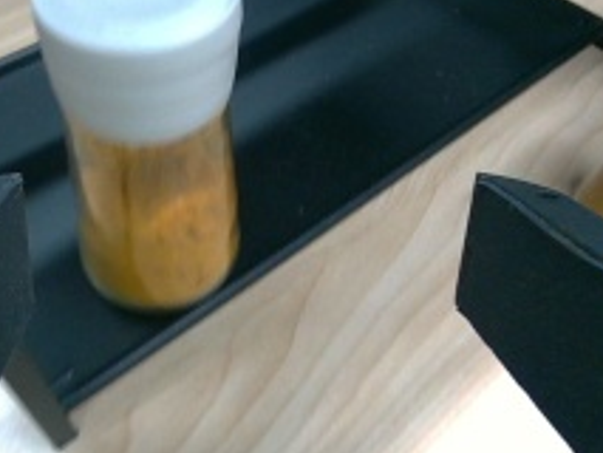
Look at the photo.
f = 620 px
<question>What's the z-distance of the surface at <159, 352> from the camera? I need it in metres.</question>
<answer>The camera is 0.220 metres from the surface at <159, 352>.</answer>
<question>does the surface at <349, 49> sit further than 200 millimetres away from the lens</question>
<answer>Yes</answer>
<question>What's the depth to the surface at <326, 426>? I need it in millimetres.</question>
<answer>Close to 214 millimetres.</answer>
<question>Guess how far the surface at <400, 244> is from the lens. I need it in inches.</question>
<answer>Looks like 10.4 inches.</answer>
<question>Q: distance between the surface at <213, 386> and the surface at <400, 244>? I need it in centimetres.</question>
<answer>Best guess: 9.8 centimetres.</answer>
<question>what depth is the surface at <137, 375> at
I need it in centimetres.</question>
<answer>Somewhere near 21.4 centimetres.</answer>
